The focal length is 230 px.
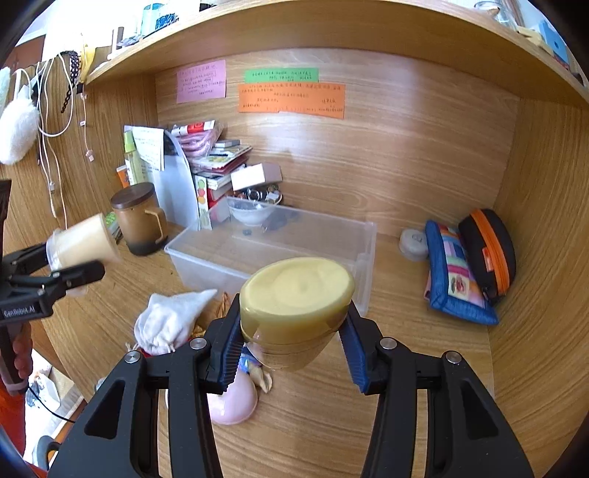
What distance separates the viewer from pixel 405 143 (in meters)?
0.321

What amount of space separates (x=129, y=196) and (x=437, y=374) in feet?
1.382

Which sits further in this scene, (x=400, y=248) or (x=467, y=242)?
(x=400, y=248)

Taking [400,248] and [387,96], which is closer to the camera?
[387,96]

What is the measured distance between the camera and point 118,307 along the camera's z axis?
0.262 m

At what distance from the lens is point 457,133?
0.267m

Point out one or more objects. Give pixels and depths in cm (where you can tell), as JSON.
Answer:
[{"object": "cloth pouch", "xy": [172, 324], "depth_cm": 20.3}, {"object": "clear bin", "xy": [294, 235]}, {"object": "yellow-capped jar", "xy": [294, 309], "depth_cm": 8.4}]

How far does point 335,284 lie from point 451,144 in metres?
0.362

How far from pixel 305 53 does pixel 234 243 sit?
36.3cm

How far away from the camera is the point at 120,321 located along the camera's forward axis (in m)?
0.244

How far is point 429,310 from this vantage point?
280mm

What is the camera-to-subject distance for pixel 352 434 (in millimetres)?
159

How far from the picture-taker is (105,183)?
371 millimetres

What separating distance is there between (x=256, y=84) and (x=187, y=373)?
44.5 cm

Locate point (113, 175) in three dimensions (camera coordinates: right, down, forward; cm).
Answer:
(-40.9, -15.9, 38.7)

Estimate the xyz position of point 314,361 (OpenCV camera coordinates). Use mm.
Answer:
(26, 131, 230)

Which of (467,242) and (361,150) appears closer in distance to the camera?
(467,242)

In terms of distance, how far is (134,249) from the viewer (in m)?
0.344
